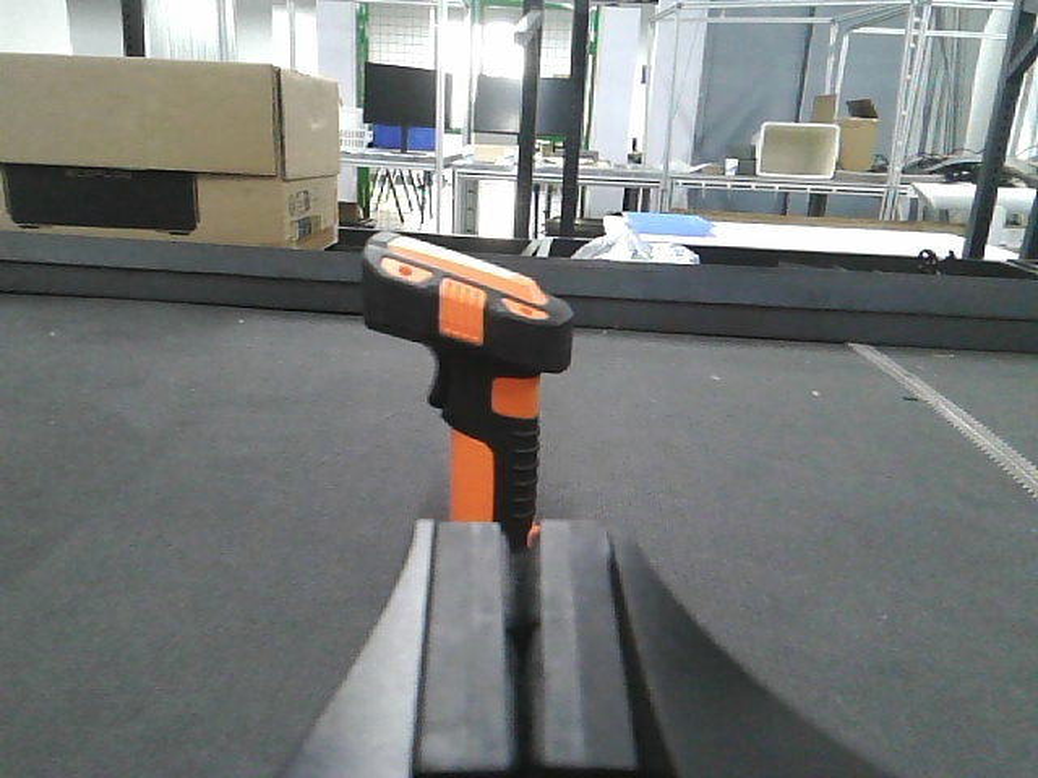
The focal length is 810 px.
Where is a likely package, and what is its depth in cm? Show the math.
Pixel: (120, 146)
Opposite edges: (163, 239), (172, 61)
Span in pixels = √((172 - 163)² + (239 - 61)²) = 178 px
True span ≈ 21.9 cm
Distance = focal length × true span / span in pixels = 810 × 21.9 / 178 = 99.7 cm
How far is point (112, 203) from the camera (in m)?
1.040
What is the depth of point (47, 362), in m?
0.793
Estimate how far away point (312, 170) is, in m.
1.118
